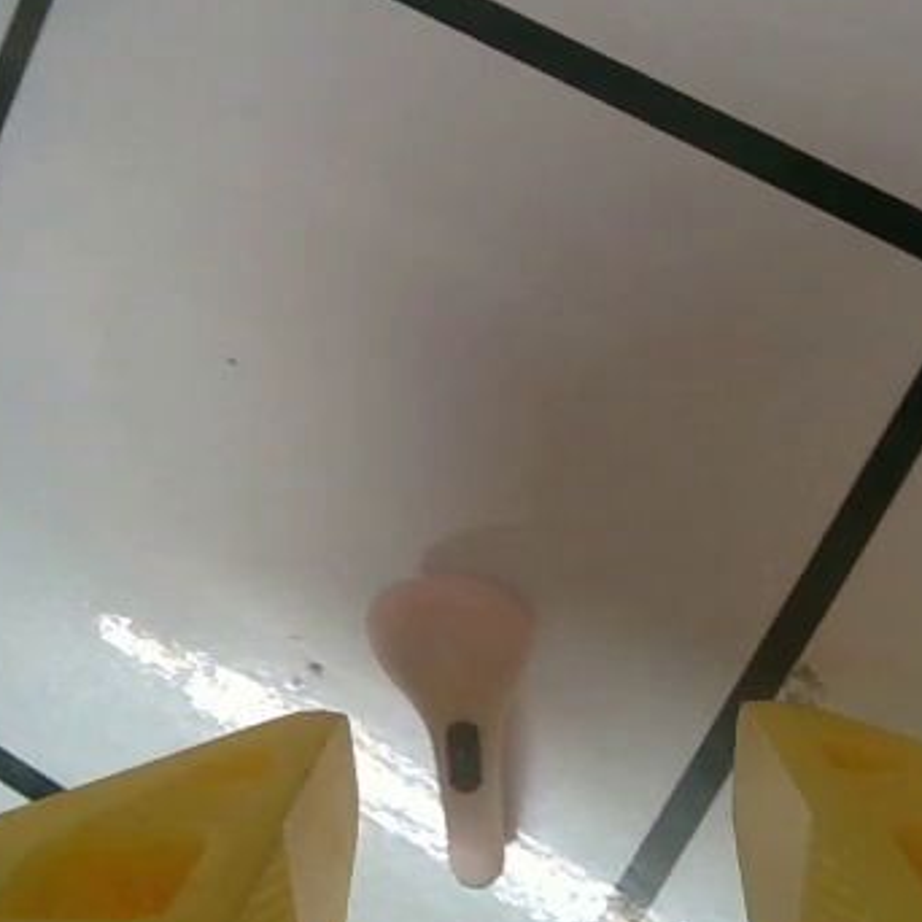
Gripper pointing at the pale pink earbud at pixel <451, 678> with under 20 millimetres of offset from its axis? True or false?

true

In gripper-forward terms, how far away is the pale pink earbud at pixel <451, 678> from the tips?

around 13 millimetres

